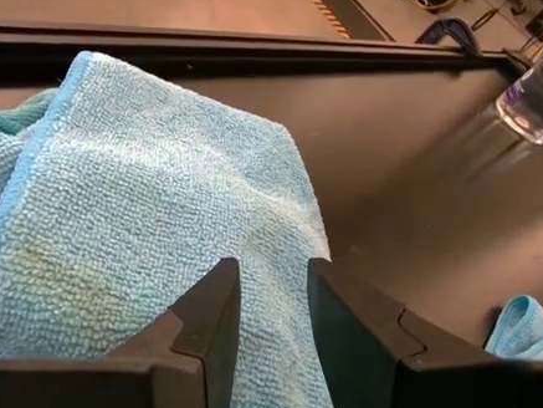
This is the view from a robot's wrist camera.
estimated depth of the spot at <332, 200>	27.3 centimetres
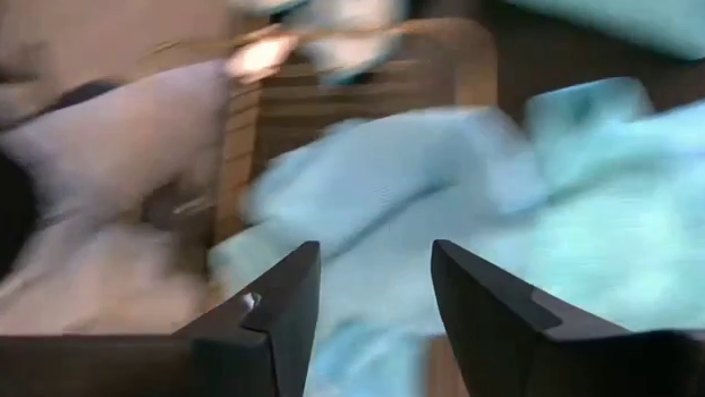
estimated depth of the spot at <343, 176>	27.6 centimetres
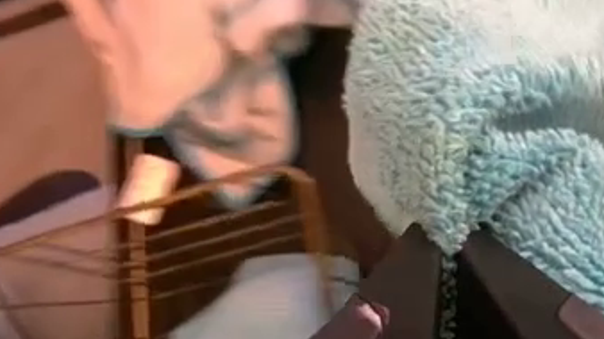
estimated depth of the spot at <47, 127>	175.5 centimetres
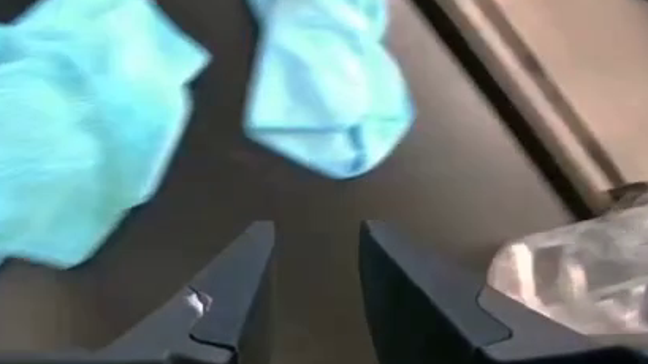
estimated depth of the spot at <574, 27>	192.7 centimetres
